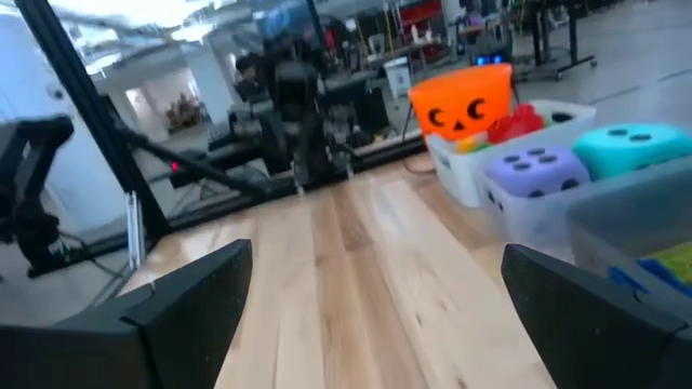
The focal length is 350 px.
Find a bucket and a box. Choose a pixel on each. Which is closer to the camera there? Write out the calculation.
Bucket: pixel (460, 101), depth ≈ 56.4 cm
Box: pixel (457, 166), depth ≈ 45.2 cm
Depths: 45.2 < 56.4
Answer: box
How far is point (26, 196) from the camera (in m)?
0.665
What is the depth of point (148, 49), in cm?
376.5
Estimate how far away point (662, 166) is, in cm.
28.6
